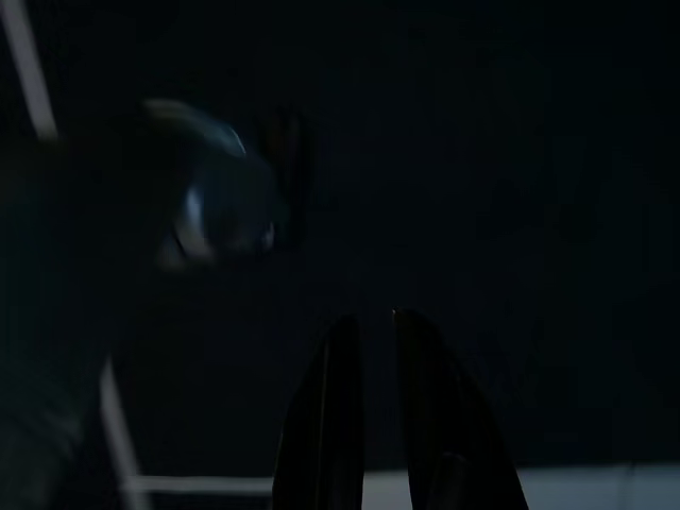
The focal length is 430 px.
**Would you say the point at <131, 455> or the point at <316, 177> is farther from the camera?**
the point at <131, 455>

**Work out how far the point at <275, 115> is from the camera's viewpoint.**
roughly 24.3 in

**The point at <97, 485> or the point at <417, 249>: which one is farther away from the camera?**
the point at <97, 485>

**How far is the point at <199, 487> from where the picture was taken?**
roughly 33.1 in

